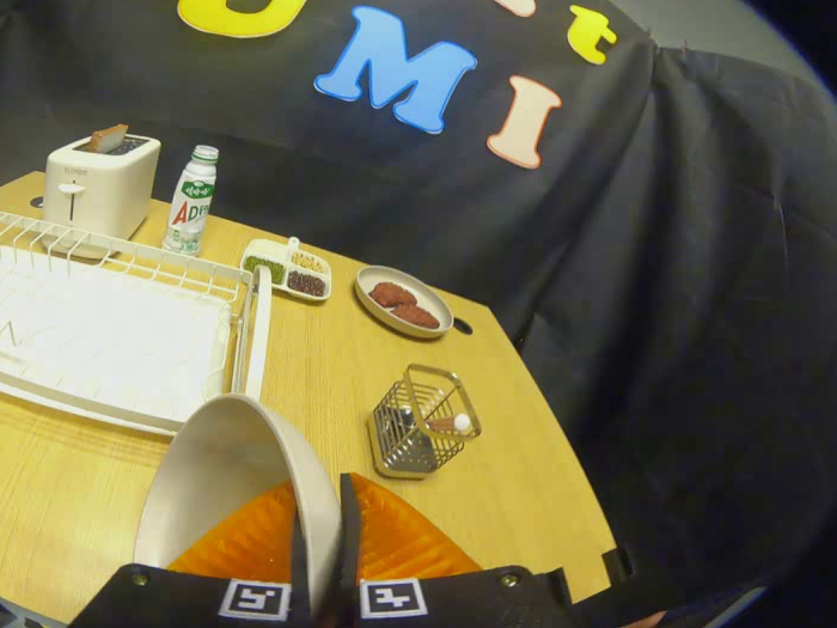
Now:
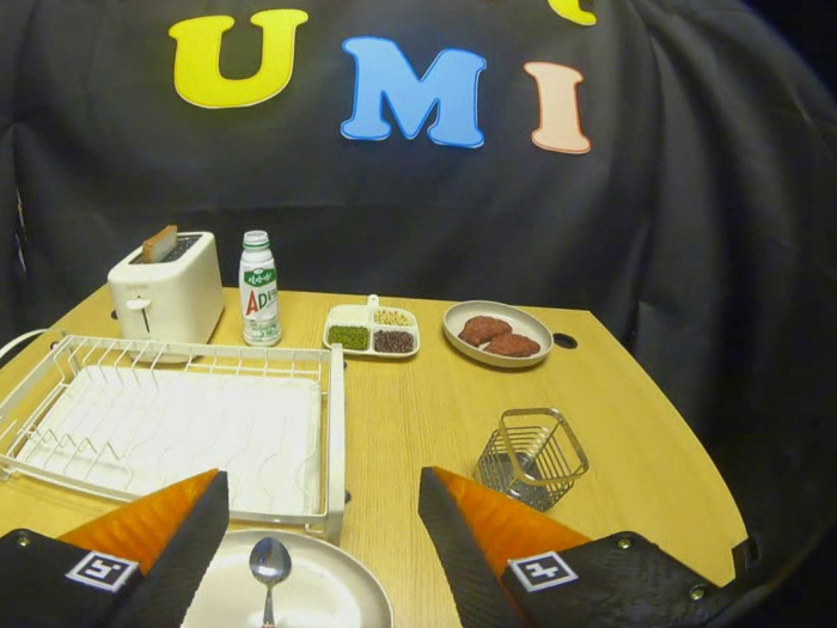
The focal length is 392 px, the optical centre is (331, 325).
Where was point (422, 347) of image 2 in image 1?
[332, 296]
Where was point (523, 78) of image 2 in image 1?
[504, 87]
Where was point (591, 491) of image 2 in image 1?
[472, 465]
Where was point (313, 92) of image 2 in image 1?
[304, 42]
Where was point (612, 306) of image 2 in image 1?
[509, 309]
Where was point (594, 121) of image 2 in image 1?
[553, 144]
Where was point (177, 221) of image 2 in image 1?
[129, 124]
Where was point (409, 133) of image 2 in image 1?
[376, 103]
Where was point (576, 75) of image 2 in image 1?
[556, 101]
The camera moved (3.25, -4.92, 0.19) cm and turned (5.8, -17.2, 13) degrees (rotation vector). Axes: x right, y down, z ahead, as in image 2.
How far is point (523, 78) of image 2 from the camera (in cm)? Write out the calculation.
Same point in image 1: (504, 87)
Lens distortion: too large to triangulate
Depth by eye ≈ 66.3 cm
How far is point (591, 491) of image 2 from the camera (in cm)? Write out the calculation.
Same point in image 1: (472, 465)
Lens distortion: too large to triangulate
Depth by eye ≈ 32.4 cm
